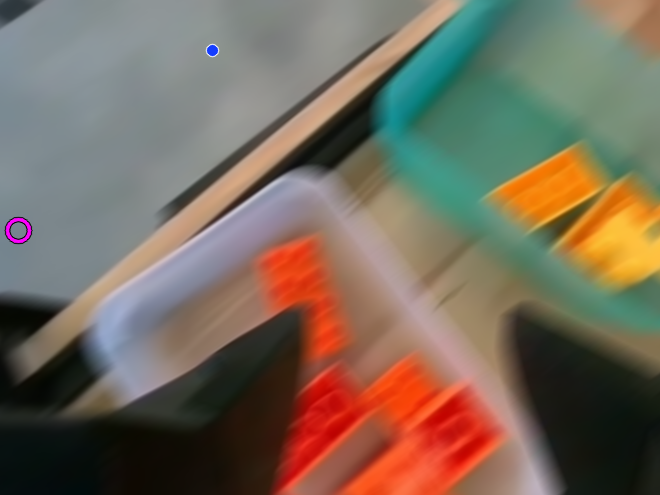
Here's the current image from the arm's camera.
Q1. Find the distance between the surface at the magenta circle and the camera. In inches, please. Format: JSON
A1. {"value_in": 47.4}

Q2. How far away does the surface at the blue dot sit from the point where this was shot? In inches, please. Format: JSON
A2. {"value_in": 51.9}

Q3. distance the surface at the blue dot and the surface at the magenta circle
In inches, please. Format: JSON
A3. {"value_in": 27.6}

